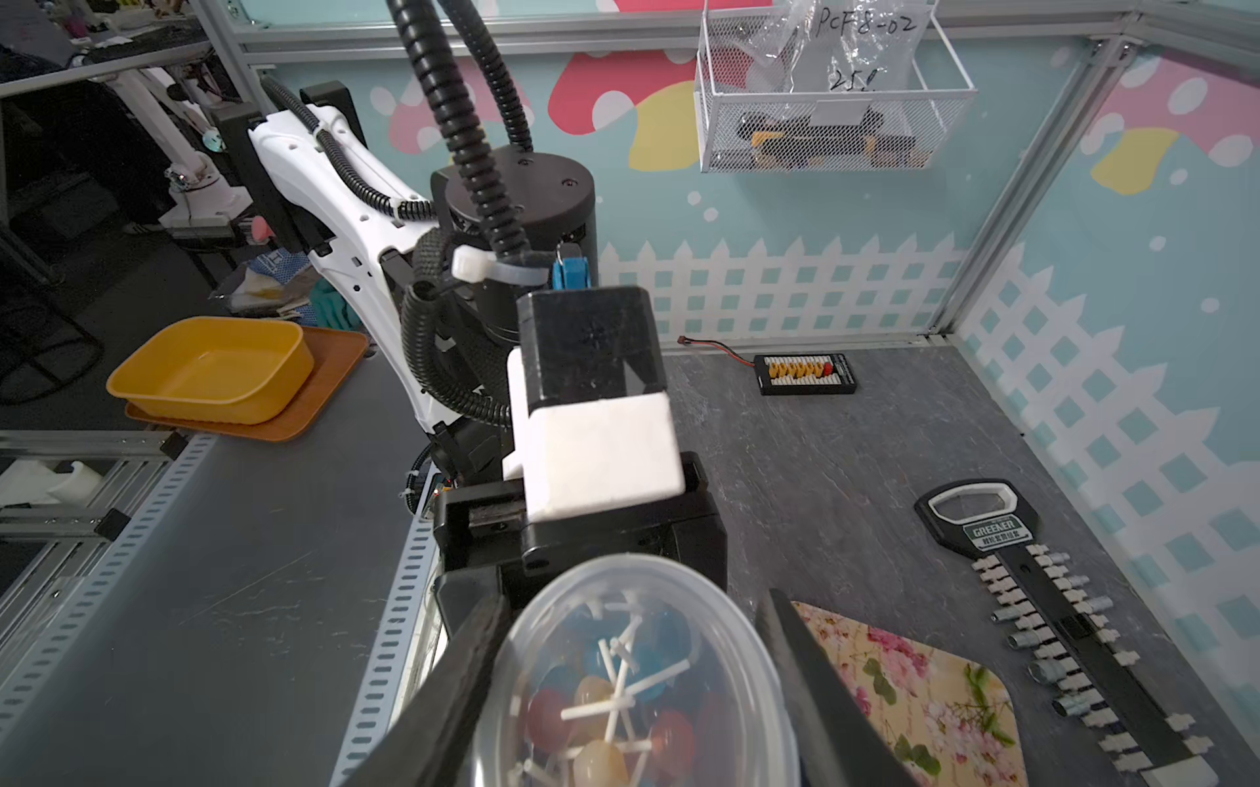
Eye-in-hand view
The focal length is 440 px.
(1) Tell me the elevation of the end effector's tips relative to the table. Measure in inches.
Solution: About 16.3 in.
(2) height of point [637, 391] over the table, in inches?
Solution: About 17.5 in.
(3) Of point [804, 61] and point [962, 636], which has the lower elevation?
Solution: Point [962, 636].
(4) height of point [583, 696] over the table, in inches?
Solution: About 16.3 in.
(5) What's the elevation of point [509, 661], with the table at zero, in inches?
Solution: About 16.6 in.
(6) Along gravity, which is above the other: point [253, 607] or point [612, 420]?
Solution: Point [612, 420].
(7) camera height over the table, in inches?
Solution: About 20.4 in.
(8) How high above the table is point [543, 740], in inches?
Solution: About 16.2 in.
